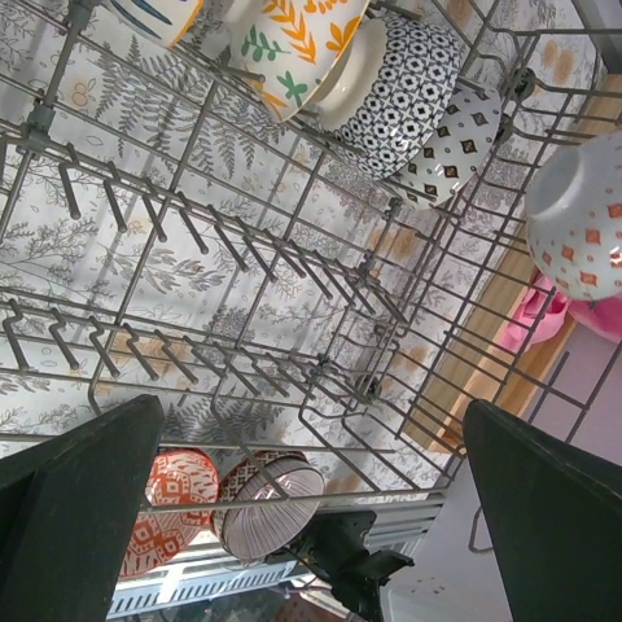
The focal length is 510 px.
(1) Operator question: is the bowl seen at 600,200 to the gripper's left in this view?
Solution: no
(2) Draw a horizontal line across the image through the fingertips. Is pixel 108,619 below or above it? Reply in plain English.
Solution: In the image, pixel 108,619 is below the fingertips.
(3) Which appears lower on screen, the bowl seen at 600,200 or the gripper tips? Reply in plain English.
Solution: In the camera image, the gripper tips appear lower than the bowl seen at 600,200.
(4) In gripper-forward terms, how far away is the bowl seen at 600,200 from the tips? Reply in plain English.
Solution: 15.6 cm.
